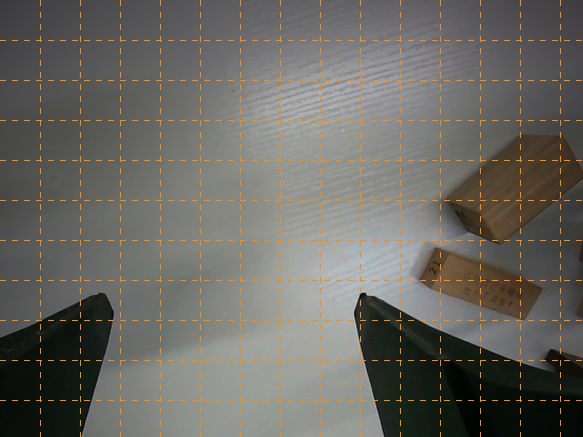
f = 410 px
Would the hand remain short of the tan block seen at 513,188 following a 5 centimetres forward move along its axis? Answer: yes
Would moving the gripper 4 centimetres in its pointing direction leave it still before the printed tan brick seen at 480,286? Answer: yes
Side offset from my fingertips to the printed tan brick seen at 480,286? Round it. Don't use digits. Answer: fifteen centimetres to the right
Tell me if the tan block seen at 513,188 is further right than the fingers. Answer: yes
